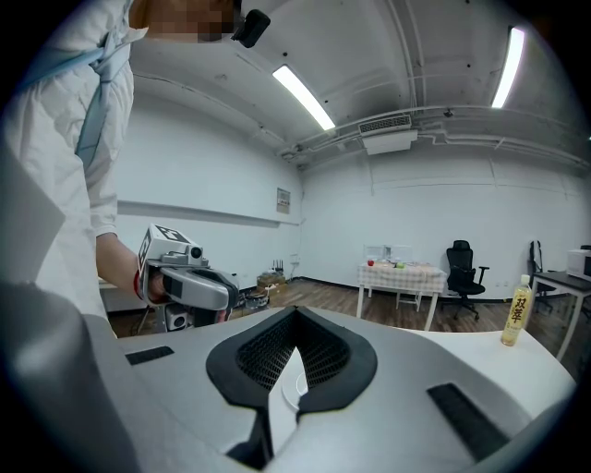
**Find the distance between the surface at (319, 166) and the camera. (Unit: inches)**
About 129.4in.

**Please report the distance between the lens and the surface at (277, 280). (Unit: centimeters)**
About 274.4cm.

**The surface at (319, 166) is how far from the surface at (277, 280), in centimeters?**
About 288.2cm.

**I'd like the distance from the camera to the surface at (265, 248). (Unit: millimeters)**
About 2802mm.

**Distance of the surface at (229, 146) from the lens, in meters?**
About 2.006m.

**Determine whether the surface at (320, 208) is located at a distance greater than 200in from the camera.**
No.

